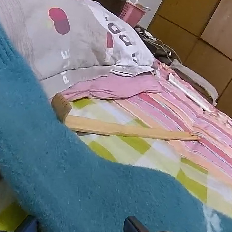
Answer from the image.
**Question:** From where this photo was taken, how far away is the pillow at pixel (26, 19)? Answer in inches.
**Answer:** About 9.6 inches.

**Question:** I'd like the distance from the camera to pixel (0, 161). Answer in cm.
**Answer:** About 14.4 centimeters.

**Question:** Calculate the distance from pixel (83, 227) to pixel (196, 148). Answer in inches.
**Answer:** About 16.6 inches.

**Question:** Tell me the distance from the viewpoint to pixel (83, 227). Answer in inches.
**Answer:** About 6.2 inches.

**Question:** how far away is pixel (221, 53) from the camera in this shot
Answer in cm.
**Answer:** About 192.9 centimeters.

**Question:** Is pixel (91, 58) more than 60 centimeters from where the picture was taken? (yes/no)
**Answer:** No.

